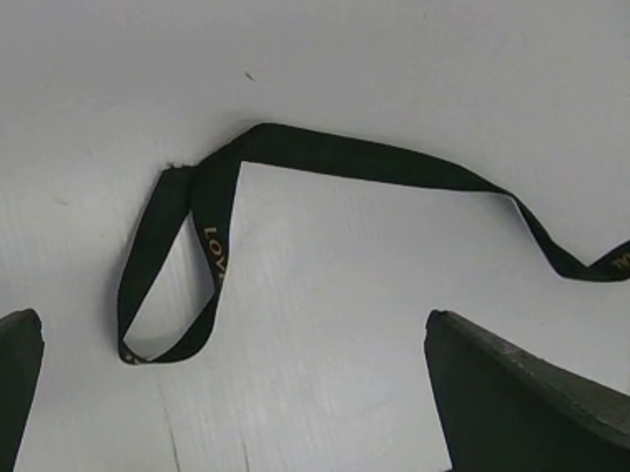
the point at [178, 52] / the point at [24, 160] distance (cm) = 10.4
the point at [521, 323] / the point at [193, 447] distance (cm) = 24.0
the point at [428, 98] / the point at [296, 333] distance (cm) = 17.2
the point at [193, 447] z-depth (cm) = 36.6
